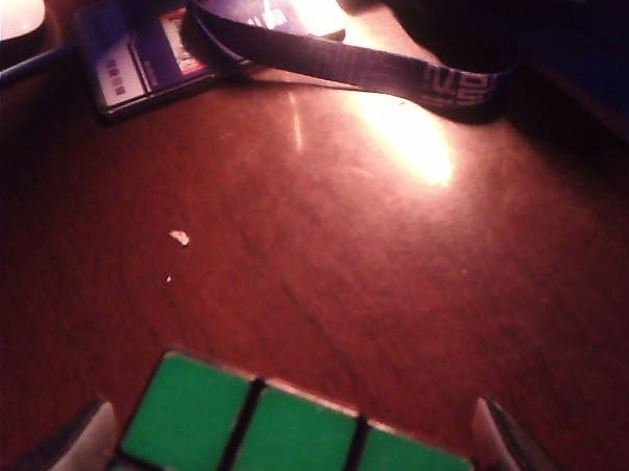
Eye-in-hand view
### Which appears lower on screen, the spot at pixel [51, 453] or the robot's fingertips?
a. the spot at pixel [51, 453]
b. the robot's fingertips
a

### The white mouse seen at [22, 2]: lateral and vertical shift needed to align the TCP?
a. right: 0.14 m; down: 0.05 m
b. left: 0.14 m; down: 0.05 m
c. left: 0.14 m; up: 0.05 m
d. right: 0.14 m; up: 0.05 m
c

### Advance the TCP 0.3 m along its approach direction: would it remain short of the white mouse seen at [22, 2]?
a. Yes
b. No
b

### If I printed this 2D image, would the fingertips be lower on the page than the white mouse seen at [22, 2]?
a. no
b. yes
b

